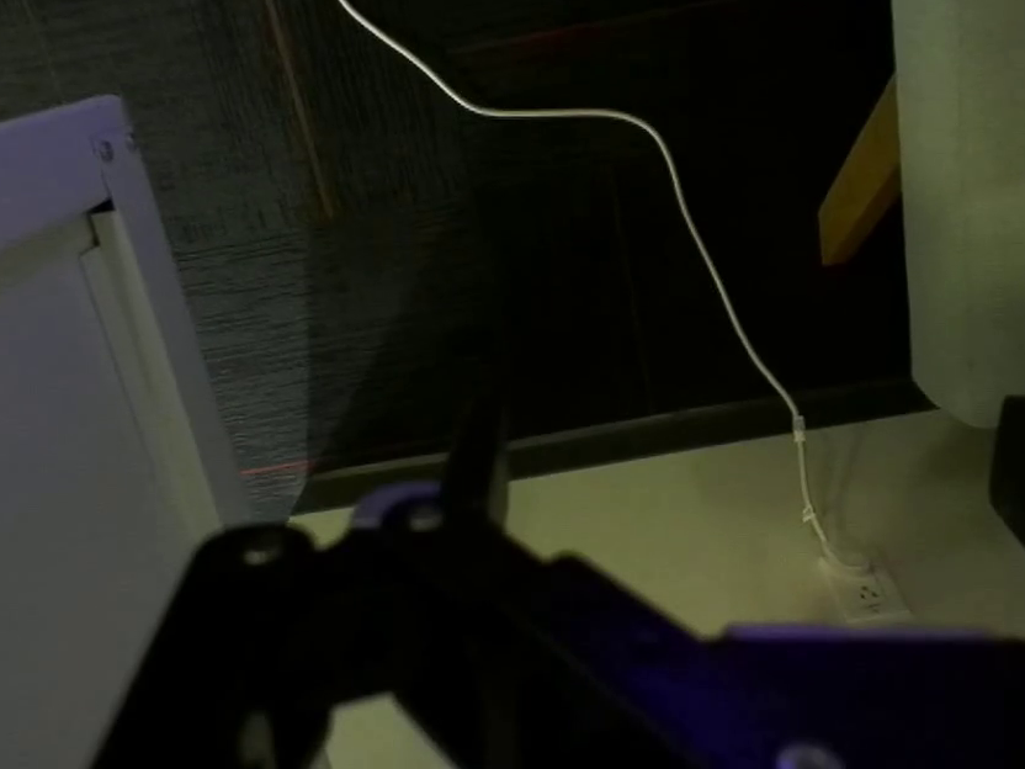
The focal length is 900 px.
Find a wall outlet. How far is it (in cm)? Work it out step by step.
Pixel: (869, 600)
Edges: (835, 601), (890, 577)
Apparent size = √((890 - 835)² + (601 - 577)²) = 60 px
Actual size ≈ 7.1 cm
Depth = focal length × actual size / apparent size = 900 × 7.1 / 60 = 106.5 cm
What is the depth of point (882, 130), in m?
1.085
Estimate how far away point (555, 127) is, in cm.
127.6
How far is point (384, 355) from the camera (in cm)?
140.3
